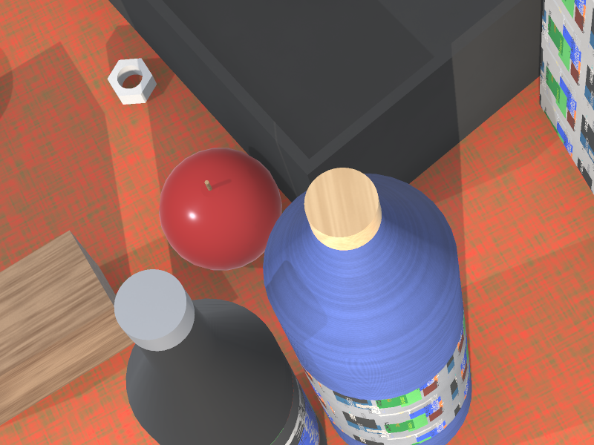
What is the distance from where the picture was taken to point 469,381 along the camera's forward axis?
2.820ft

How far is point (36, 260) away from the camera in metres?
0.887

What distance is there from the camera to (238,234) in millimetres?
888

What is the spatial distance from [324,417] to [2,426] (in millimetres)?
196

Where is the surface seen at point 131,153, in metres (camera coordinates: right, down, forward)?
(-0.106, -0.044, 0.978)

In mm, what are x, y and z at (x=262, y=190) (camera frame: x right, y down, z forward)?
(-20, -19, 896)

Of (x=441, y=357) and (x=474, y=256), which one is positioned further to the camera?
(x=474, y=256)

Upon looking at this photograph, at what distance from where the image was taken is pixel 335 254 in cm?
62.7

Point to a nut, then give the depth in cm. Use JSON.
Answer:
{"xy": [126, 71], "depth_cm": 99.1}

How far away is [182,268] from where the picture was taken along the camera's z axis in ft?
3.105

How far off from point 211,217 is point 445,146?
157 mm

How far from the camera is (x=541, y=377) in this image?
0.893 metres

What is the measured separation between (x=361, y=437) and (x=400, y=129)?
0.175 meters

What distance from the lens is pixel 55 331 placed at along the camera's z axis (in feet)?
2.856

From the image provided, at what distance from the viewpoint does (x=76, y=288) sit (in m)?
0.878

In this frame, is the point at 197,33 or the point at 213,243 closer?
the point at 213,243

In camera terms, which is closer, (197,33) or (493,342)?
(493,342)

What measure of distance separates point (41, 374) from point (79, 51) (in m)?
0.232
